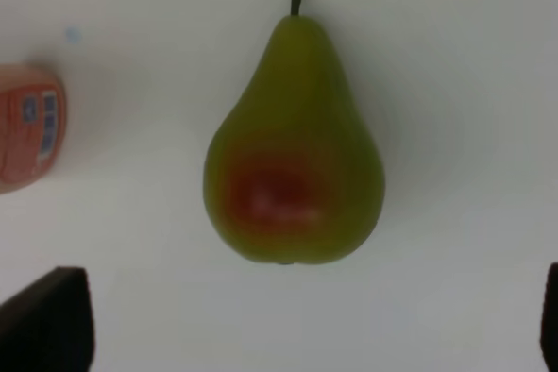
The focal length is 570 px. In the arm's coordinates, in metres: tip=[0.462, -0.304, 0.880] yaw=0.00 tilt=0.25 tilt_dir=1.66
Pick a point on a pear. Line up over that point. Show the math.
Pear: at (293, 157)
Going straight down, the gripper lands at: (319, 205)
Offset right in the image ≈ -0.010 m
Offset up in the image ≈ 0.017 m
Image right, in the arm's axes = (cos(yaw), sin(yaw)) = (cos(0.00), sin(0.00)) = (1.000, 0.000)
Image up, in the arm's axes = (-sin(yaw), cos(yaw)) = (0.000, 1.000)
Move = offset right × image right + offset up × image up = -0.010 × (1.000, 0.000) + 0.017 × (0.000, 1.000) = (-0.010, 0.017) m
New position = tip + move = (0.462, -0.304) + (-0.010, 0.017) = (0.452, -0.287) m
Distance to move = √((-0.010)² + 0.017²) = 0.01972 m
Lined up to begin with (within 0.02 m)? 0.01972 < 0.02, so yes
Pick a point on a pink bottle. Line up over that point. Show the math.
Pink bottle: at (29, 127)
Going straight down, the gripper lands at: (319, 205)
Offset right in the image ≈ -0.121 m
Offset up in the image ≈ 0.023 m
Image right, in the arm's axes = (cos(yaw), sin(yaw)) = (cos(0.00), sin(0.00)) = (1.000, 0.000)
Image up, in the arm's axes = (-sin(yaw), cos(yaw)) = (0.000, 1.000)
Move = offset right × image right + offset up × image up = -0.121 × (1.000, 0.000) + 0.023 × (0.000, 1.000) = (-0.121, 0.023) m
New position = tip + move = (0.462, -0.304) + (-0.121, 0.023) = (0.341, -0.281) m
Distance to move = √((-0.121)² + 0.023²) = 0.123 m
Lined up to begin with (within 0.02 m)? 0.123 ≥ 0.02, so no
